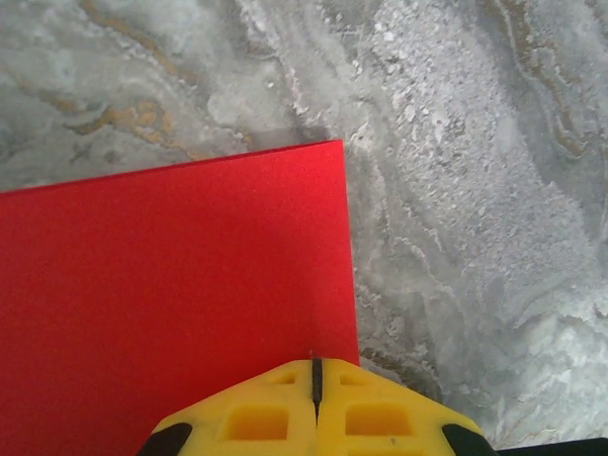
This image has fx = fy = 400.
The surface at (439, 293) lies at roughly 4.7 in from the camera.
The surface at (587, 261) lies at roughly 7.2 in from the camera.
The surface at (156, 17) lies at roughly 2.6 in from the camera.
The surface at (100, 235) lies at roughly 2.5 in from the camera.
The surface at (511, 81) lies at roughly 5.0 in from the camera.
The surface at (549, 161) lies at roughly 5.8 in from the camera.
